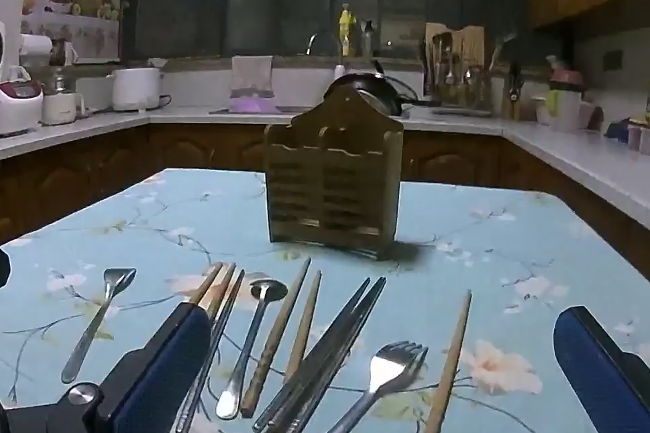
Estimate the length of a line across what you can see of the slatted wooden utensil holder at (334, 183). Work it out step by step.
True size ~ 14.9 cm
Opposite edges: (264, 157), (401, 167)
Size in the image = sqrt((401 - 264)**2 + (167 - 157)**2) = 137 px
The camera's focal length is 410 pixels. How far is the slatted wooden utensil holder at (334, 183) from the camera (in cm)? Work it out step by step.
Depth = focal length * true size / size in the image = 410 * 14.9 / 137 = 44.6 cm
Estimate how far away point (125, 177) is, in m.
1.422
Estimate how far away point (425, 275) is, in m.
0.369
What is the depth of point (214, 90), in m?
2.068
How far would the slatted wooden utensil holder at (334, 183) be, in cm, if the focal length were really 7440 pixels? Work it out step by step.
Depth = focal length * true size / size in the image = 7440 * 14.9 / 137 = 809.2 cm
